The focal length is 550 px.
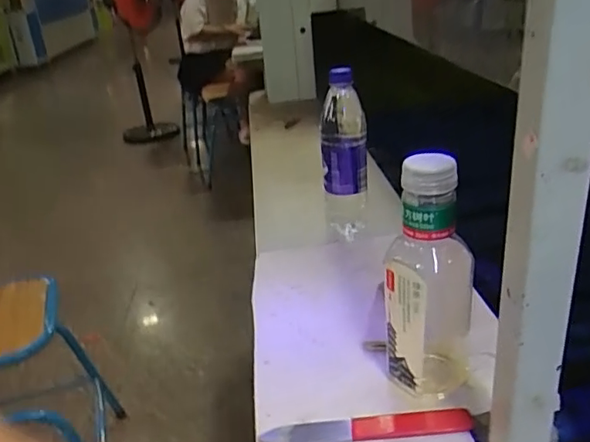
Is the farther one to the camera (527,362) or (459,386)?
(459,386)

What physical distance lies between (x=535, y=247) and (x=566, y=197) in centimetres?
3.2

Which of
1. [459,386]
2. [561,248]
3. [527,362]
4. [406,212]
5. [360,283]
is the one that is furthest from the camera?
[360,283]

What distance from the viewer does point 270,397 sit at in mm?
487

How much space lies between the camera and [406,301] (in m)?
0.438

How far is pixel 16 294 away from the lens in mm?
1210

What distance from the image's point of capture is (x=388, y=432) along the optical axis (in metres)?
0.441

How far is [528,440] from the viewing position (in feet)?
1.216

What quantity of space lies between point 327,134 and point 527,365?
0.481m

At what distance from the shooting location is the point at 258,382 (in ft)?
1.667

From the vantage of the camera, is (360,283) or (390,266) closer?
(390,266)

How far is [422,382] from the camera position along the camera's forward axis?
0.468 metres

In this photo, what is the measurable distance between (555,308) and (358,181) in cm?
44.6

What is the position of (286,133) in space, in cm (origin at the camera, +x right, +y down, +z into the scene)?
(-1.8, -19.9, 125.6)

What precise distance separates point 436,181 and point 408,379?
0.175 meters

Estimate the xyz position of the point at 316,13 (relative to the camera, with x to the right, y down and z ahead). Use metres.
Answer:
(0.053, -0.515, 1.374)

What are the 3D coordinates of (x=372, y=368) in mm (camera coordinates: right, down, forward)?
(71, 135, 509)

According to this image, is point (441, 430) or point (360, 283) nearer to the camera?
point (441, 430)

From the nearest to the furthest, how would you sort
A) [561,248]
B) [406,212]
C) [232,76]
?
[561,248], [406,212], [232,76]

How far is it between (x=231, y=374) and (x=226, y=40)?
1.885 m

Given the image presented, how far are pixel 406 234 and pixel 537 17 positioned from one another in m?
0.194

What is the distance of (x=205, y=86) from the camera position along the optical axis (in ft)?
9.022

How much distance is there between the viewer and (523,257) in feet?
1.044
